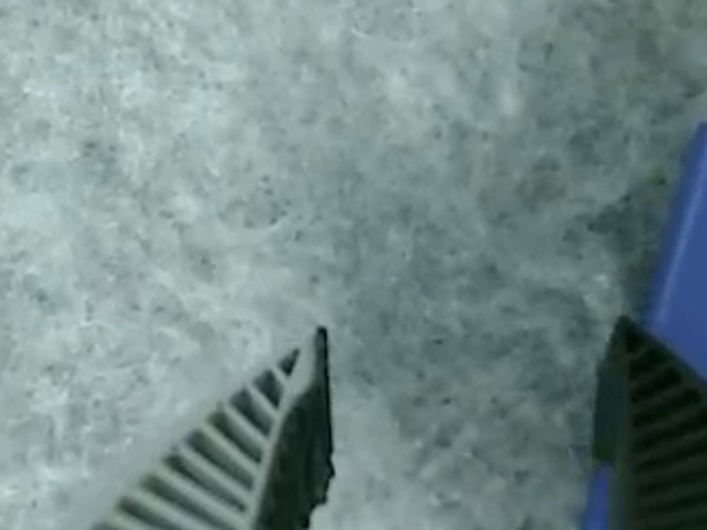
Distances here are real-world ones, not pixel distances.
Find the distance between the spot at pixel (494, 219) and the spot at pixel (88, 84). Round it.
about 6 cm
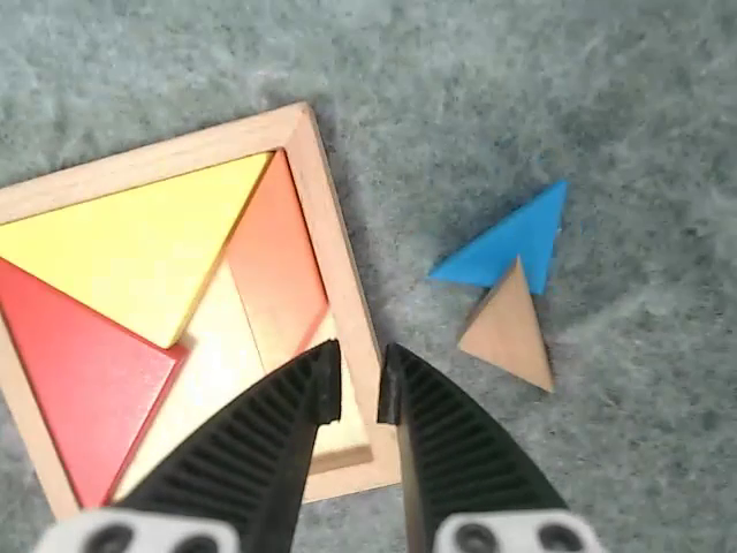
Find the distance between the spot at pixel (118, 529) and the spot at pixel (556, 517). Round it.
about 6 cm
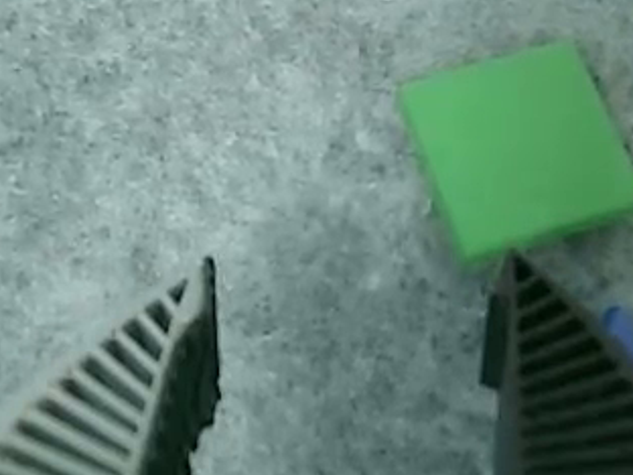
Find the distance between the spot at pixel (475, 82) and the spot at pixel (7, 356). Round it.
about 10 cm
